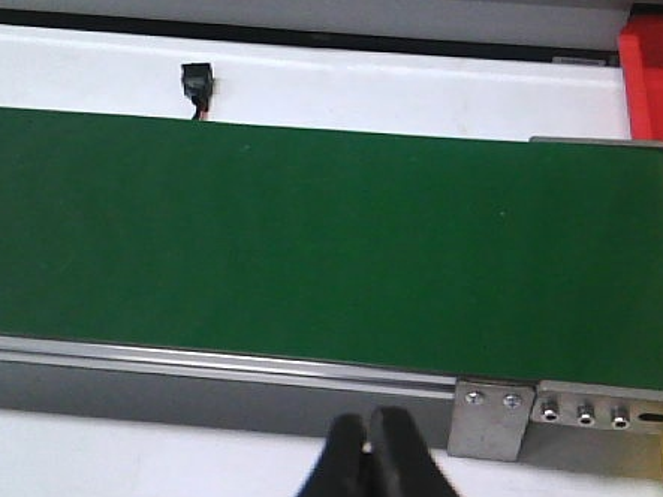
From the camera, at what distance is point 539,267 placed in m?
0.34

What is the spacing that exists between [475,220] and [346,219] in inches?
2.48

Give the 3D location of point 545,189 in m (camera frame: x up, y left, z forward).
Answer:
(0.030, -0.108, 0.369)

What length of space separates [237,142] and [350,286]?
11.5cm

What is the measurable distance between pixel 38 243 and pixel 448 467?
0.22m

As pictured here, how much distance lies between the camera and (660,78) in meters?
0.53

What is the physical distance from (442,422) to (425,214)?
0.10 meters

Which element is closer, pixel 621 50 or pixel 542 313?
pixel 542 313

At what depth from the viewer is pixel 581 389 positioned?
29.2 centimetres

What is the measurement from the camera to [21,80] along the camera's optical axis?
56.3 cm

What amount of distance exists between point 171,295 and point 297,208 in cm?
7.5

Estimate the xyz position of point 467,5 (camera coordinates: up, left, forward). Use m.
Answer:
(0.174, -0.098, 0.530)

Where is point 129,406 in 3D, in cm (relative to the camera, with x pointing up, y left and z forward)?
(-7.7, 9.8, 36.4)

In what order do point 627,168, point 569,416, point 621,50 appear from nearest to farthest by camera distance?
point 569,416
point 627,168
point 621,50

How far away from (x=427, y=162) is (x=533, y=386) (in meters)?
0.14

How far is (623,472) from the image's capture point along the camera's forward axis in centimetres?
34.1

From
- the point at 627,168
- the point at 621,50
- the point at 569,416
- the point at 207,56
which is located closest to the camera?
the point at 569,416

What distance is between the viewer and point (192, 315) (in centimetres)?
32.9

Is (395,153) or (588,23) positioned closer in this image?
(395,153)

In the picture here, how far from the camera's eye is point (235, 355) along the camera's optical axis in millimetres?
316

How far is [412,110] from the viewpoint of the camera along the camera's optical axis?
0.52 meters

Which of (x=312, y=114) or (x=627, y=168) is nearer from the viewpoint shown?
(x=627, y=168)

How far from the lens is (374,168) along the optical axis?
384 millimetres
